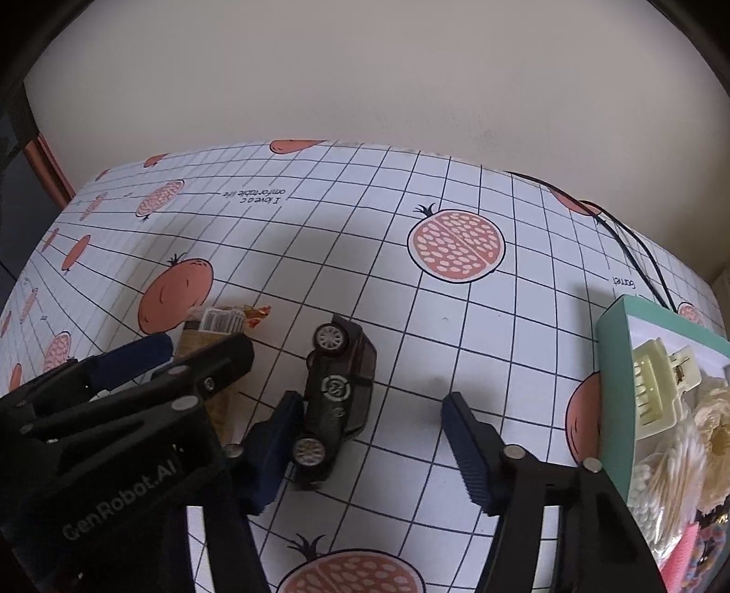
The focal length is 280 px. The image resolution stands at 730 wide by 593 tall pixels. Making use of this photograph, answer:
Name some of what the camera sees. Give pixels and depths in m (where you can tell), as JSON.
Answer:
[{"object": "hair clip", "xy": [660, 388]}, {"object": "toy car", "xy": [338, 393], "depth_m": 0.103}]

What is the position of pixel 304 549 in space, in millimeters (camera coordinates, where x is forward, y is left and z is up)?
(85, 28, -110)

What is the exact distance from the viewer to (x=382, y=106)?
0.28m

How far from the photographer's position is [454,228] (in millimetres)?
182

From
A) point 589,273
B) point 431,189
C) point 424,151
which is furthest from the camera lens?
point 424,151

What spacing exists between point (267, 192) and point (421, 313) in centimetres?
16.7

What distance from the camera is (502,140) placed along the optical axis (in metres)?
0.26

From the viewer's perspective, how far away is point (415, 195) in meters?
0.20

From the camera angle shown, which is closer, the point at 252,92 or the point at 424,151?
the point at 424,151

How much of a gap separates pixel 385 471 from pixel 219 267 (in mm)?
163

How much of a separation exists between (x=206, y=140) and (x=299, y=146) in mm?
266

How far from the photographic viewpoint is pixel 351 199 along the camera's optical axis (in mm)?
205

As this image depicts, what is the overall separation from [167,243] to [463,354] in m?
0.25

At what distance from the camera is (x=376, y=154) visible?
0.24 m

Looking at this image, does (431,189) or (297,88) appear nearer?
(431,189)

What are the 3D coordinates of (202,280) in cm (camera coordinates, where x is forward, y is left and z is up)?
(17.3, 11.2, 1.3)

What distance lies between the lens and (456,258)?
0.552 ft

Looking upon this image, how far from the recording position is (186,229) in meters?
0.21
